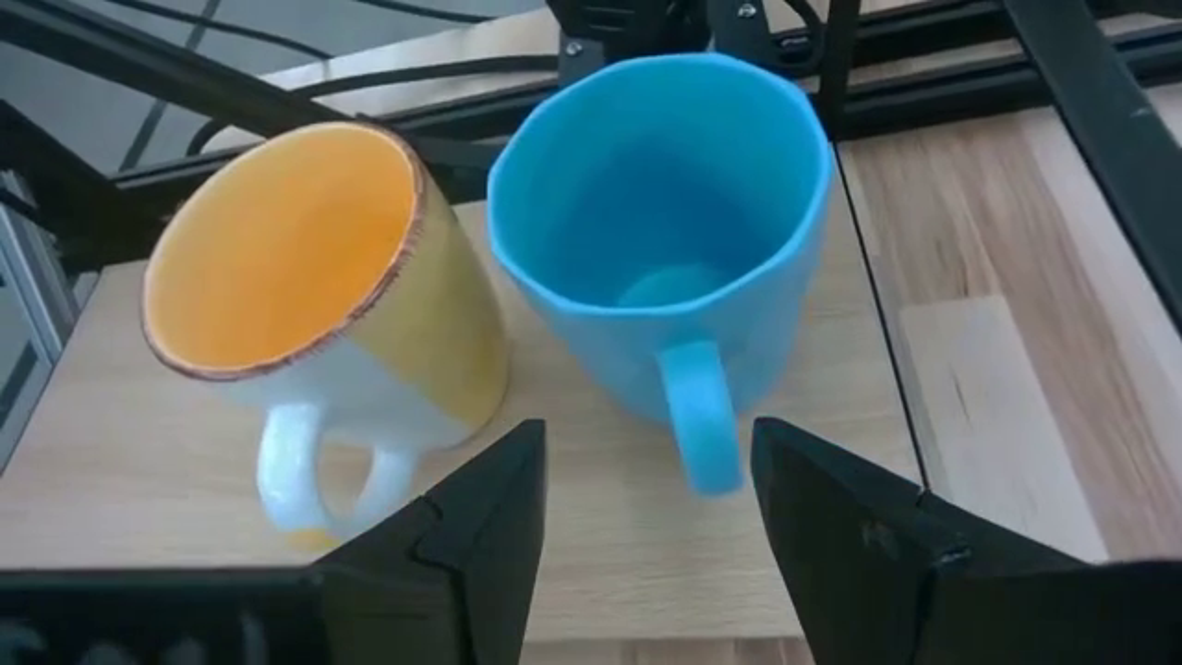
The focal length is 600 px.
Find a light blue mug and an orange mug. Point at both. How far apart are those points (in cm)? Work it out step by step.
Light blue mug: at (660, 233), depth ≈ 22.3 cm
Orange mug: at (316, 303), depth ≈ 21.8 cm
Offset across the image ≈ 12.9 cm
Depth offset = 22.3 − 21.8 = 0.5 cm
Distance = √(offset across the image² + depth offset²) = √(12.9² + 0.5²) = 12.9 cm
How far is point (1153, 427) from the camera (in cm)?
22.6
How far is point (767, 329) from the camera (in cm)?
15.7
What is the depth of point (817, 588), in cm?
8.2
